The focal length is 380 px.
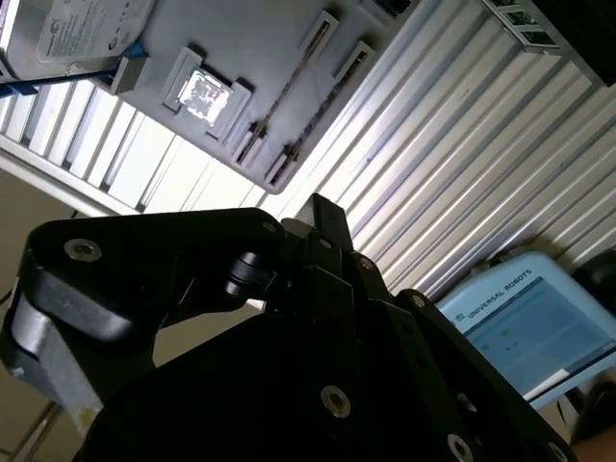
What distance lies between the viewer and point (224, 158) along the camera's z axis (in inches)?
14.01

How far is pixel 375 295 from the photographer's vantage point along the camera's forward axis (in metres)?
0.110

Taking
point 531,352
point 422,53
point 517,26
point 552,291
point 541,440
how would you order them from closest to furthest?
point 541,440, point 517,26, point 422,53, point 552,291, point 531,352

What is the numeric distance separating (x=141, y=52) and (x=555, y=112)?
0.366 m

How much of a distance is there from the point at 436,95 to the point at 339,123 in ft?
0.292

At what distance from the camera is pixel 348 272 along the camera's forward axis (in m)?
0.120

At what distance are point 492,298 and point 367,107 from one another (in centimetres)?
23.6

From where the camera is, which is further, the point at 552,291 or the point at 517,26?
the point at 552,291

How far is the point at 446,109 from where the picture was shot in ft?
1.118

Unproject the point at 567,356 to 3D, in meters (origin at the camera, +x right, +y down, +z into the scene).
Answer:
(0.301, 0.146, 0.435)

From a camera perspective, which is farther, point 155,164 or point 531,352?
point 531,352

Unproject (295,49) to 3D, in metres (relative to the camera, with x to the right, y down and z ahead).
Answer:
(-0.009, -0.149, 0.312)

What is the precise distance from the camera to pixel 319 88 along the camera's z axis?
0.326m

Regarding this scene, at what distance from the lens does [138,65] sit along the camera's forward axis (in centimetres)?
30.8

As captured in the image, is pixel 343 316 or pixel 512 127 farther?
pixel 512 127

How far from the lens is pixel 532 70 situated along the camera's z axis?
0.325m

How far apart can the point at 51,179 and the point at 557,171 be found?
19.86 inches

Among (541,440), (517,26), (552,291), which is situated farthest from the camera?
(552,291)

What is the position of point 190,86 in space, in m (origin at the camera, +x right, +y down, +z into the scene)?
(-0.098, -0.121, 0.318)

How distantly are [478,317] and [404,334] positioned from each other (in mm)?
365

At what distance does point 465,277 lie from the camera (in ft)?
1.396

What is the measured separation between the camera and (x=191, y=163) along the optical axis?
14.52 inches

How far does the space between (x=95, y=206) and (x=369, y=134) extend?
288mm
